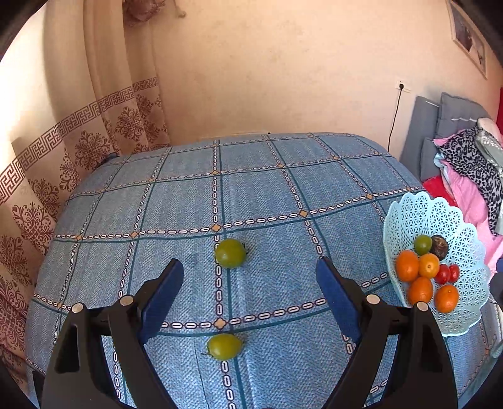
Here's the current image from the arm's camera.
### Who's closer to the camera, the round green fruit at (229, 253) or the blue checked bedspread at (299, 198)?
the round green fruit

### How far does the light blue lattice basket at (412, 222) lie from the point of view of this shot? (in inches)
approximately 8.6 inches

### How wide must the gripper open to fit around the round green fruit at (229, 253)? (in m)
approximately 0.035 meters

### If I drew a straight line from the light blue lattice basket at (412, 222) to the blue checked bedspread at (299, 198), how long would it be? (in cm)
approximately 19.4 centimeters

